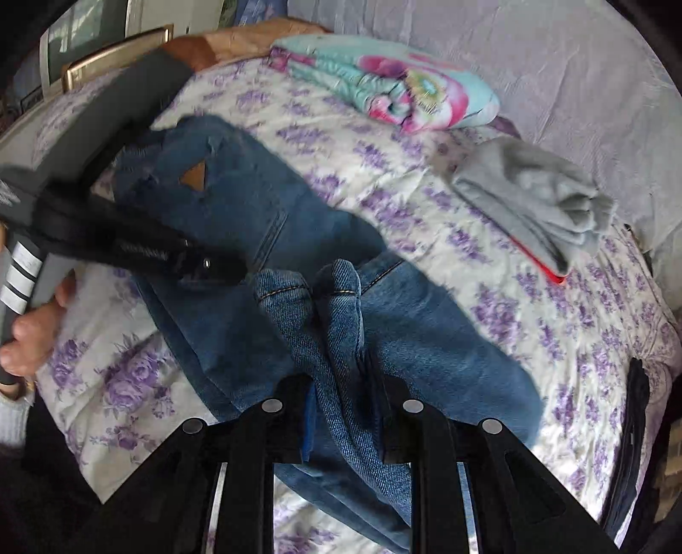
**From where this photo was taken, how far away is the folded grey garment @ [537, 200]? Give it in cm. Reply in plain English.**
Roughly 27.3 centimetres from the viewpoint.

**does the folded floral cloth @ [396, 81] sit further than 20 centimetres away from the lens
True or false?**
true

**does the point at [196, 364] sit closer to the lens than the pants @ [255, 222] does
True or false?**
true

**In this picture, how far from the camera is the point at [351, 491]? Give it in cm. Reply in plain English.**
About 12.3 centimetres from the camera.

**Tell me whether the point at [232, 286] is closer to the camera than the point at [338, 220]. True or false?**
true

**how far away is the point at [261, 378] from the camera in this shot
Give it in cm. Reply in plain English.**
Its depth is about 14.3 centimetres.

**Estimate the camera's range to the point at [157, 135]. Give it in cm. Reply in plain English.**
Around 18.1 centimetres.

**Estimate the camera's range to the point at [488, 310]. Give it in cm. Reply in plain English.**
Looks like 23.8 centimetres.

